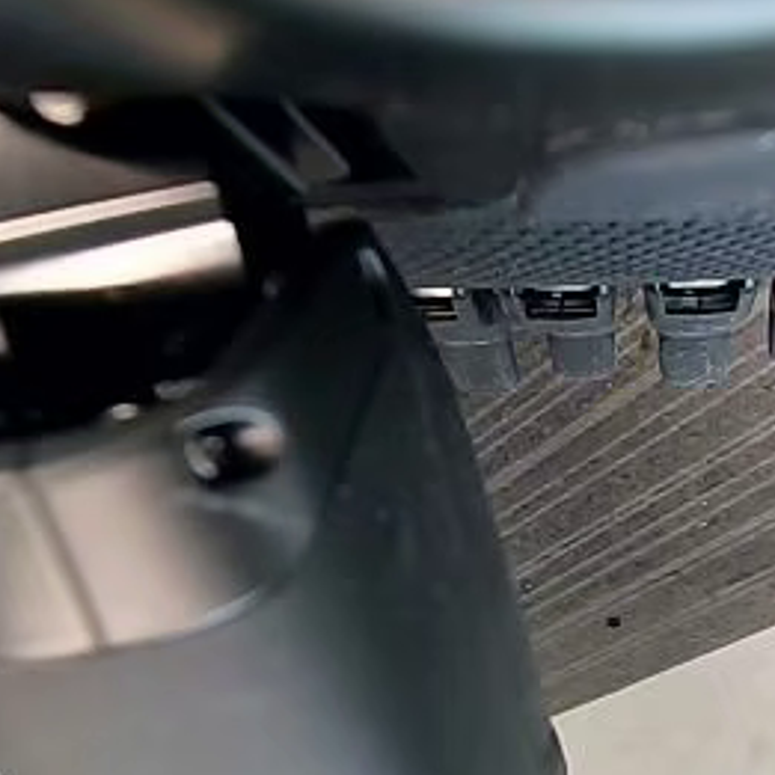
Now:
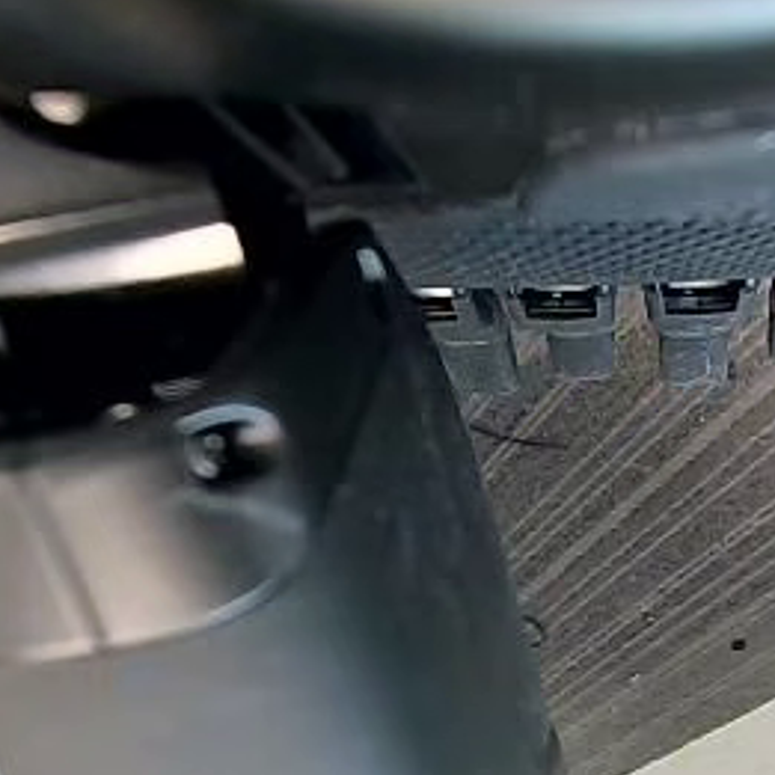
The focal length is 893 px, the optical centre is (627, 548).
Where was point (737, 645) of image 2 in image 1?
[613, 622]
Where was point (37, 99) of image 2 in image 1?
on the gripper
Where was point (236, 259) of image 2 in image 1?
on the gripper
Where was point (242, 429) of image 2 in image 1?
on the gripper
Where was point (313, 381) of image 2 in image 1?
on the gripper
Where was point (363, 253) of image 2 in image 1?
on the gripper
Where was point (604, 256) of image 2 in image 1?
on the gripper
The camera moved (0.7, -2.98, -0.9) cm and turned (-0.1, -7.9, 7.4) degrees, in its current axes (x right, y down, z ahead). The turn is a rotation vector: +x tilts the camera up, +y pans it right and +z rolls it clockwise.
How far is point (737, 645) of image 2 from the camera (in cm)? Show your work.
Match in image 1: (613, 622)
Lens distortion: small
Without the rotation = (613, 622) rotated by (0.1, 7.9, -7.4) degrees = (746, 614)
Shift in y = 614 - 645 = -31 px
Pixels from centre = 614 - 548 = 66 px
Depth = (focal length * move down - pixels from centre * move ahead) / shift = (893 * (-2.98) - 66 * (-0.9)) / (-31) = (-2661.14 - (-59.4)) / (-31) = -2601.74 / (-31) = 83.9 cm
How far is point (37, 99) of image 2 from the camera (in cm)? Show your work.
Match in image 1: it moves with the camera, so can't triangulate
Depth ≈ 5.1 cm
